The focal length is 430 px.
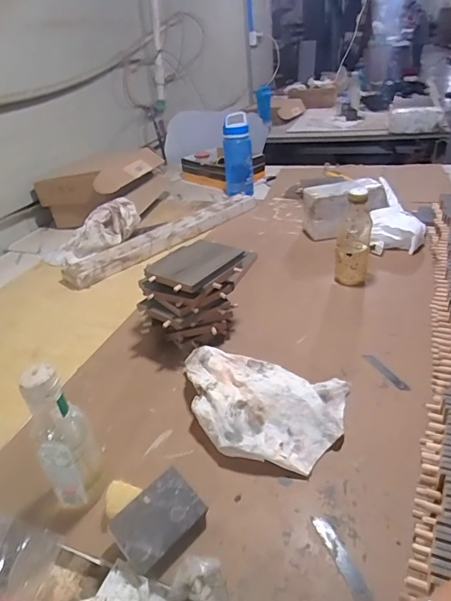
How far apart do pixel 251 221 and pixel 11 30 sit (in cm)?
104.1

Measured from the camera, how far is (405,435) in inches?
24.30

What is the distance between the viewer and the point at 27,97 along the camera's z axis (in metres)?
1.52

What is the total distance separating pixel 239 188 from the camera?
5.599 ft

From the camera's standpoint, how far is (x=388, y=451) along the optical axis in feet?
1.96

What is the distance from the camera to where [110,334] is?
916 mm

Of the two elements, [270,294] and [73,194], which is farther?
[73,194]

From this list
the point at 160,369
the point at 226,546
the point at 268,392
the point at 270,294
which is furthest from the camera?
the point at 270,294

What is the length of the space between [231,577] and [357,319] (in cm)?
55.1

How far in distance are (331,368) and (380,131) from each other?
2.17 m

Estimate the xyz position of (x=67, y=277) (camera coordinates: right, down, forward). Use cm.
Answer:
(-41.3, -6.0, 110.9)

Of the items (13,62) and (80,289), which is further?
(13,62)

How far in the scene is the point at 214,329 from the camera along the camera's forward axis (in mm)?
811

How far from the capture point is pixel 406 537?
1.585ft

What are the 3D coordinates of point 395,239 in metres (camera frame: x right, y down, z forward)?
(0.438, -0.158, 1.093)

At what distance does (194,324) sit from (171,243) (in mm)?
534

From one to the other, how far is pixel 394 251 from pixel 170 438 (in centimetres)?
76.0

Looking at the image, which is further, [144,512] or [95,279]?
[95,279]

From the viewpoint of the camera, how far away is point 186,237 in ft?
4.23

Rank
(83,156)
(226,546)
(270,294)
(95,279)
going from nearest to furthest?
(226,546) < (270,294) < (95,279) < (83,156)

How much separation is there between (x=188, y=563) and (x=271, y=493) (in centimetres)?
14.5

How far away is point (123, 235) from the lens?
1.30m

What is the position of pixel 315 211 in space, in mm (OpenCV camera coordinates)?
(248, -244, 1163)
